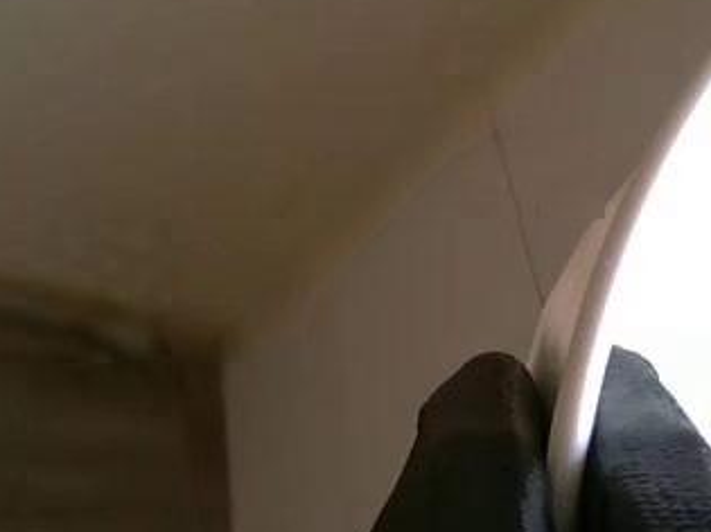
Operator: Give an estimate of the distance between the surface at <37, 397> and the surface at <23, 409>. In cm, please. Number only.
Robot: 1.7
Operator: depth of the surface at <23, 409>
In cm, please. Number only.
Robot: 90.1
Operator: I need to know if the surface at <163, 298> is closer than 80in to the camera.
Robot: Yes.
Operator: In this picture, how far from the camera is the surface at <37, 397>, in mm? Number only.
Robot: 913
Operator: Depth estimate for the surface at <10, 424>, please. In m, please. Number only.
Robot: 0.888
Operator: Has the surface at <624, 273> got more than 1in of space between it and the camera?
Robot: Yes.
